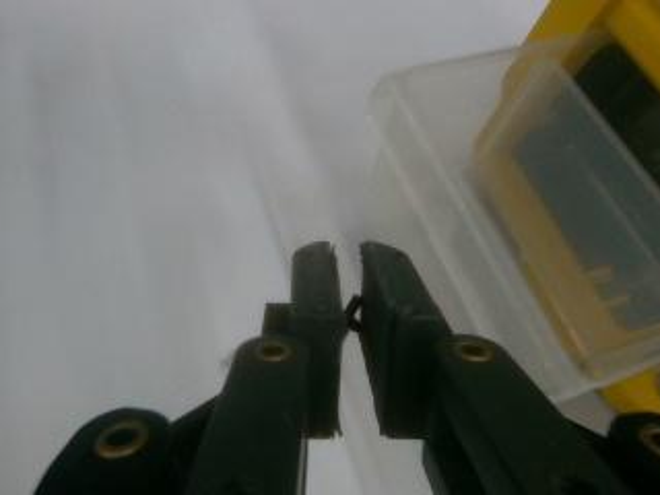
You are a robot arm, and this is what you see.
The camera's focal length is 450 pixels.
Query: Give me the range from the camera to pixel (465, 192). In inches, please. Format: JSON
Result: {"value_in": 5.5}
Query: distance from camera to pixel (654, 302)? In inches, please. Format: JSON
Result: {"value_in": 6.6}
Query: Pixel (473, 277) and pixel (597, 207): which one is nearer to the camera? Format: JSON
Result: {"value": "pixel (473, 277)"}
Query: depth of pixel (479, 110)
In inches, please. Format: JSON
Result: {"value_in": 7.8}
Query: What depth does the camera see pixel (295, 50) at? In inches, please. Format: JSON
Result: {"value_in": 11.9}
